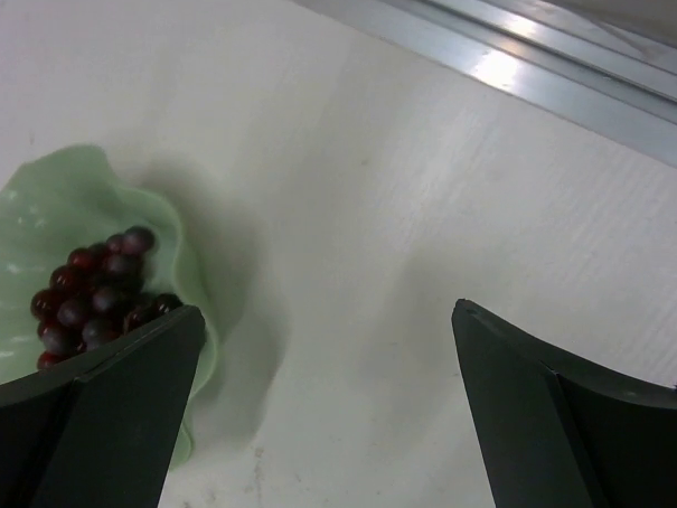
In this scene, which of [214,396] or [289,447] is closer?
[289,447]

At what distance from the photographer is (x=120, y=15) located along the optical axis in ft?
1.082

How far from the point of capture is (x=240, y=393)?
12.44 inches

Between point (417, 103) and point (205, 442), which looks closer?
point (417, 103)

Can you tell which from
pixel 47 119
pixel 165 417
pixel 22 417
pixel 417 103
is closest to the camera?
pixel 22 417

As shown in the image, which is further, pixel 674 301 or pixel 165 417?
pixel 674 301

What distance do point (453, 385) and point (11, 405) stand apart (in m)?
0.222

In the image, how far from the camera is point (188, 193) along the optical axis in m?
0.318

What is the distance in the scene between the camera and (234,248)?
0.306 metres

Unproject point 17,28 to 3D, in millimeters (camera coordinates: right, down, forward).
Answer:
(-279, -196, 381)

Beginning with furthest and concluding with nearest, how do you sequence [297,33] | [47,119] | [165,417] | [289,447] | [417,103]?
[47,119] > [289,447] > [297,33] > [417,103] > [165,417]

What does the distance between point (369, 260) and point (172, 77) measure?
0.642ft

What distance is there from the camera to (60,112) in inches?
14.49

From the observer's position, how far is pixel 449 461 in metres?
0.255

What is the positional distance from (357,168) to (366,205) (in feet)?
0.074

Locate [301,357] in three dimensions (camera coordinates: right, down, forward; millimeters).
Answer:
(-24, 68, 291)

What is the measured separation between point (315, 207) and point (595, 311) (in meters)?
0.166

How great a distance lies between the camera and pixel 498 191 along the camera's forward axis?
0.760 ft

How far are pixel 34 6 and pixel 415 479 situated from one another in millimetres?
471

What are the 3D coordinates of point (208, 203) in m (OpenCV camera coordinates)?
(-0.092, -0.036, 0.312)

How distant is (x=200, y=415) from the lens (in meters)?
0.335

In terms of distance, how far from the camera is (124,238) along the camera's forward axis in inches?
12.55

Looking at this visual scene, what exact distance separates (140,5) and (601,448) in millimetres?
380
